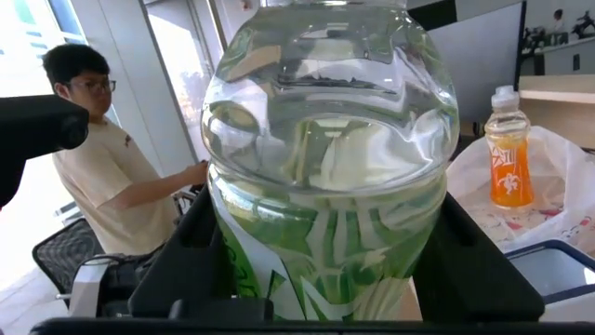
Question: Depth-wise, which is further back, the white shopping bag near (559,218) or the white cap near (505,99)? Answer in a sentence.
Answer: Between the white shopping bag near (559,218) and the white cap near (505,99), the one lying at greater depth is the white cap.

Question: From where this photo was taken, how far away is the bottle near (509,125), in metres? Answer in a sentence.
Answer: Looking through the camera, the bottle near (509,125) is about 0.514 metres away.

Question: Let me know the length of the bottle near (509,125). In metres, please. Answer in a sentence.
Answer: The object referred to as the bottle near (509,125) is roughly 0.217 metres long.

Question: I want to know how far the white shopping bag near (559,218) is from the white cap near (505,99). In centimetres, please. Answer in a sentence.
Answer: Between the white shopping bag near (559,218) and the white cap near (505,99), the distance is 20.8 centimetres.

